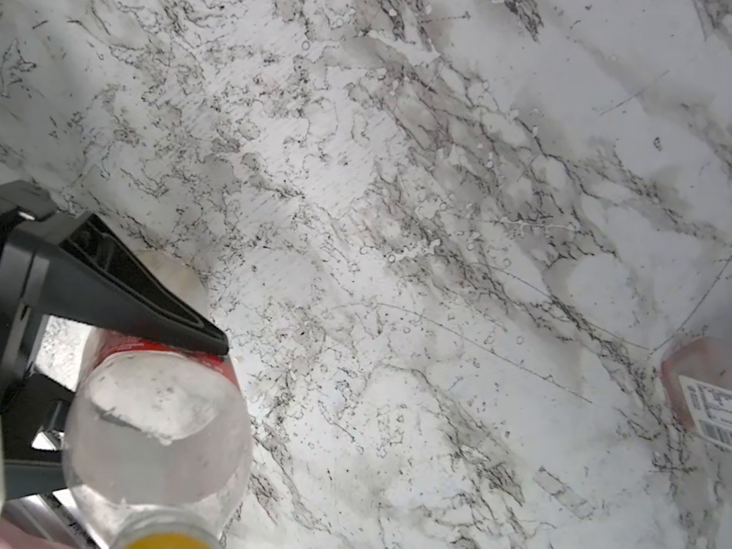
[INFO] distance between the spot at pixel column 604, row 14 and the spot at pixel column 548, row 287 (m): 0.17
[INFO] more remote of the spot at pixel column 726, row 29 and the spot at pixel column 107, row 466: spot at pixel column 726, row 29
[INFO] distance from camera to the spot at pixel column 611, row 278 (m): 0.42
